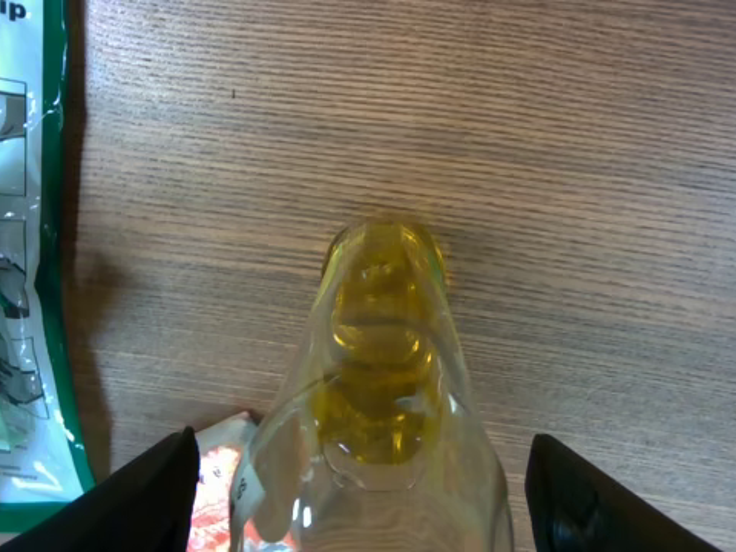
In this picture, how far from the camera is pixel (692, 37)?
The camera depth at pixel (692, 37) is 161 millimeters.
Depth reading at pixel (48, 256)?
In camera coordinates, pixel (48, 256) has a depth of 188 millimeters.
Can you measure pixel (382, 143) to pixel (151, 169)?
Between pixel (382, 143) and pixel (151, 169), the distance is 87 millimeters.
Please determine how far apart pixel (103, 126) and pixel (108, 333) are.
The real-world distance between pixel (103, 126) and pixel (108, 333) is approximately 86 millimeters.
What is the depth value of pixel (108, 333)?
The camera depth at pixel (108, 333) is 209 millimeters.
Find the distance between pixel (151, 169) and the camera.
Pixel (151, 169) sits 184 millimeters from the camera.
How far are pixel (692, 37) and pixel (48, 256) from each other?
Going straight from pixel (692, 37) to pixel (48, 256) covers 240 millimeters.
